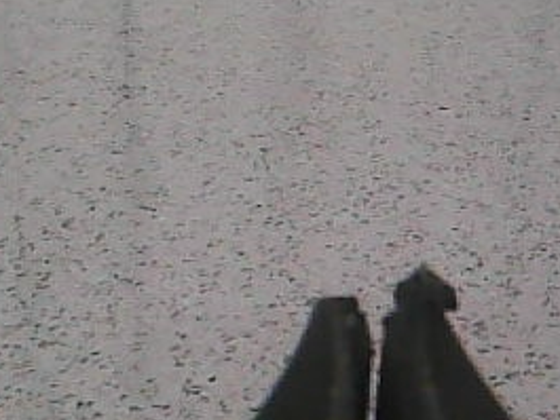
Question: Is point (x=24, y=307) set back farther from the camera than point (x=134, y=169)? True or false?
Answer: False.

Question: Is point (x=318, y=374) set back farther from the camera than point (x=387, y=203)? True or false?
Answer: False.

Question: Is point (x=110, y=376) set back farther from the camera than point (x=117, y=129)? True or false?
Answer: False.

